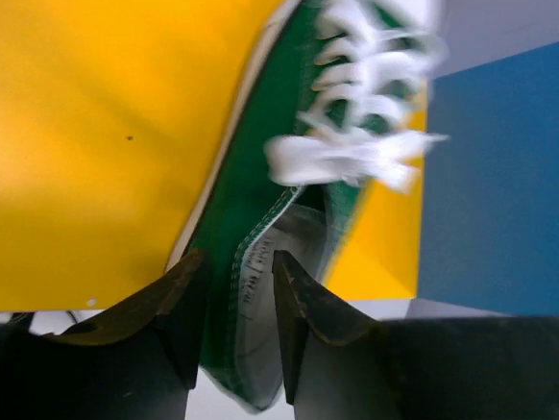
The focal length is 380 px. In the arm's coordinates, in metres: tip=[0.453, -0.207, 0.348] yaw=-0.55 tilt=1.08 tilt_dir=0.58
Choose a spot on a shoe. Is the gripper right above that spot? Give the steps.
Shoe: at (342, 60)
Going straight down, the gripper lands at: (239, 255)
Gap right in the image: about 0.050 m
Gap up in the image: about 0.088 m
Image right, in the arm's axes = (cos(yaw), sin(yaw)) = (cos(-0.55), sin(-0.55)) = (0.853, -0.523)
Image up, in the arm's axes = (-sin(yaw), cos(yaw)) = (0.523, 0.853)
Move = gap right * image right + gap up * image up = 0.050 * (0.853, -0.523) + 0.088 * (0.523, 0.853) = (0.089, 0.049) m
New position = tip + move = (0.453, -0.207) + (0.089, 0.049) = (0.542, -0.158) m
Length of the move = sqrt(0.089^2 + 0.049^2) = 0.102 m
Lined up (within 0.02 m)? 0.102 >= 0.02, so no
